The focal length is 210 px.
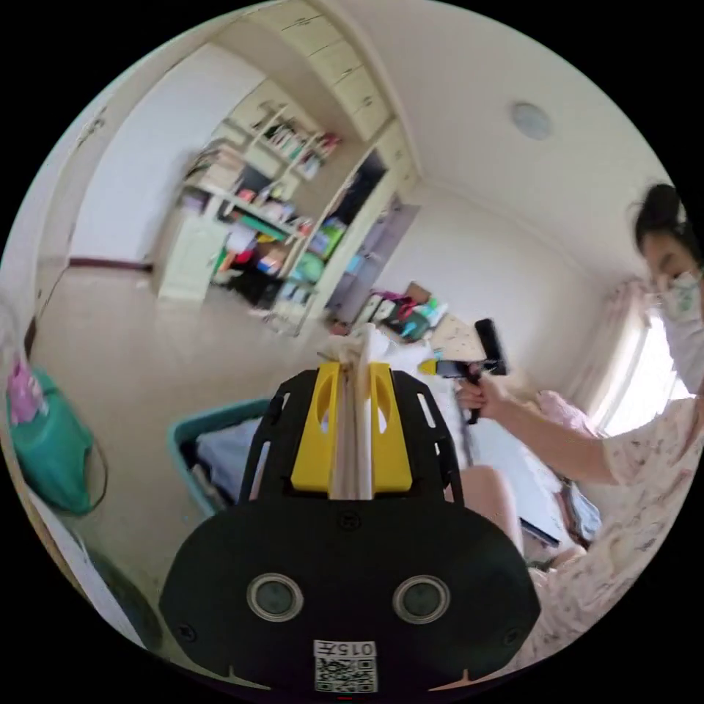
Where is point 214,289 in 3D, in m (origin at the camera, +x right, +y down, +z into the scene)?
(-1.816, -0.917, 2.238)

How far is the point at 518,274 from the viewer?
2530mm

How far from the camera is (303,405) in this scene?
0.295 feet

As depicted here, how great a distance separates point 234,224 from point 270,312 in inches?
47.70

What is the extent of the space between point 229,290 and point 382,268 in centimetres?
246.3

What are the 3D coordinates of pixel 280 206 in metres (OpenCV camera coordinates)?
(-0.828, -1.724, 1.861)

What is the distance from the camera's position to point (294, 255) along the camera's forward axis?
7.616ft

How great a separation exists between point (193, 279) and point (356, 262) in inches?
101.60

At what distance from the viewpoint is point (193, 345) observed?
4.275ft

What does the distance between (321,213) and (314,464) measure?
282.9cm

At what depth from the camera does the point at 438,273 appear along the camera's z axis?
9.926 ft

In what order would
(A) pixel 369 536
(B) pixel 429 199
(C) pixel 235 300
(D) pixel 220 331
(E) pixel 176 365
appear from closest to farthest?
(A) pixel 369 536 → (E) pixel 176 365 → (D) pixel 220 331 → (C) pixel 235 300 → (B) pixel 429 199

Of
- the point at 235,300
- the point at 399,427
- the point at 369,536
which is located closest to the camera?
the point at 369,536

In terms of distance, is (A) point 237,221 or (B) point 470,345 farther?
(B) point 470,345

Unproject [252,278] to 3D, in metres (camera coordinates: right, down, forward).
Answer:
(-1.285, -1.032, 2.319)

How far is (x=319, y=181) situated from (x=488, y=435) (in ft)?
10.874

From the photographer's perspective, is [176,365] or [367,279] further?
[367,279]

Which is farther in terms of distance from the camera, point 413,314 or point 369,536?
point 413,314

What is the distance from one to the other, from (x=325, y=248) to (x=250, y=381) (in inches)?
85.90

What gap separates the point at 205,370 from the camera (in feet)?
3.920

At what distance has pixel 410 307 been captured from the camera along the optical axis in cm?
292.9

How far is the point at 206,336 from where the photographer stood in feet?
4.828

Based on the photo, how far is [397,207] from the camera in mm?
3102
